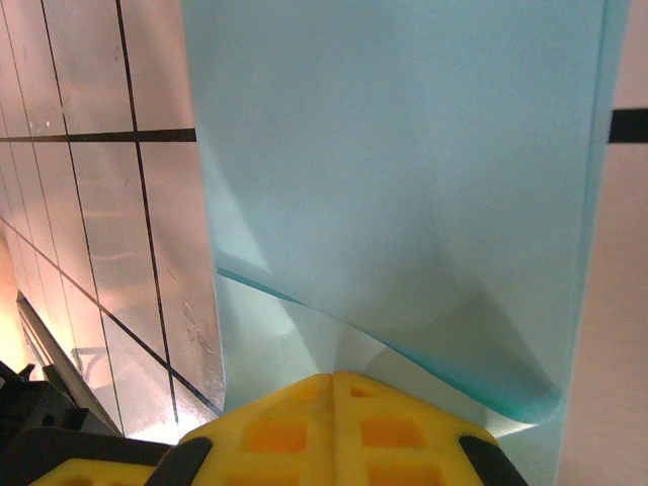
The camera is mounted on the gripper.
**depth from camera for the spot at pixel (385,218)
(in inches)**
Roughly 3.0 in.

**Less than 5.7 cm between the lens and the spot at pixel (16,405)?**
No.

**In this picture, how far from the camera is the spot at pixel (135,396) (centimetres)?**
Roughly 23.1 cm.

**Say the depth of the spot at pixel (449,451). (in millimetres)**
Roughly 59 mm.

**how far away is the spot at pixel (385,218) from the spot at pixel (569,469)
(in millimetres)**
Roughly 49 mm.

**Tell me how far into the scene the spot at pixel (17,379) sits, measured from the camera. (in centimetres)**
Roughly 13.2 cm.

